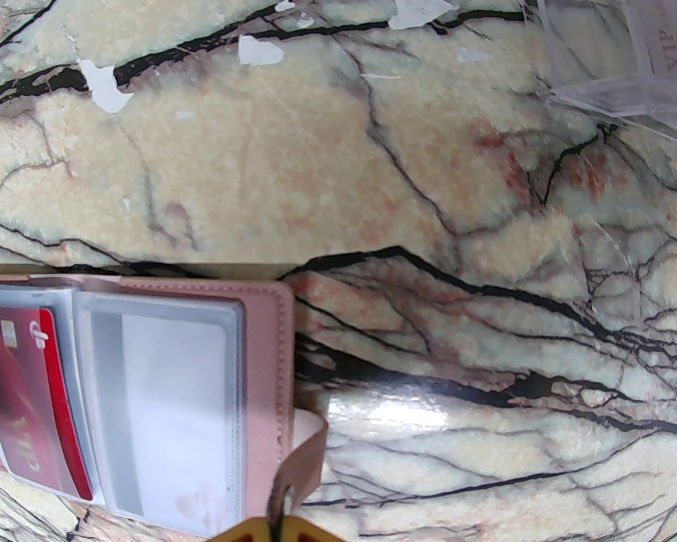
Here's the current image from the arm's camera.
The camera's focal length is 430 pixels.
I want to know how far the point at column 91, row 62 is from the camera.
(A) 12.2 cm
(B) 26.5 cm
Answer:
(A) 12.2 cm
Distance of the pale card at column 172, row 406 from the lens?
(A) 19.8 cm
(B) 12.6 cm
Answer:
(B) 12.6 cm
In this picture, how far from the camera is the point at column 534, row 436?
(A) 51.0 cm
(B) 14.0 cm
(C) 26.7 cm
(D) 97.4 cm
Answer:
(B) 14.0 cm
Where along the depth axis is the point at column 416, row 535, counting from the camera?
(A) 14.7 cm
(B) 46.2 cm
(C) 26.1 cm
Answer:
(A) 14.7 cm
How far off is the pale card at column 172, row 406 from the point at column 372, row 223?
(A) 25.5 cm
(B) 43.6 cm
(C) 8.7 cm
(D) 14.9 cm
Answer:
(C) 8.7 cm
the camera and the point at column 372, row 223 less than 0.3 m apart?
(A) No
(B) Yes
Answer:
(B) Yes
